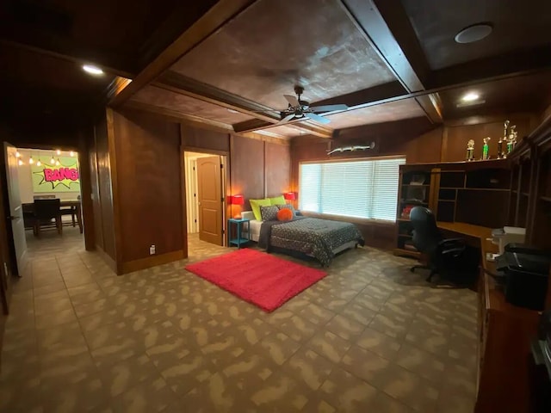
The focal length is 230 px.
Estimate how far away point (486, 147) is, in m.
3.680
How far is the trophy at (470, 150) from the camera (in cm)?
385.4
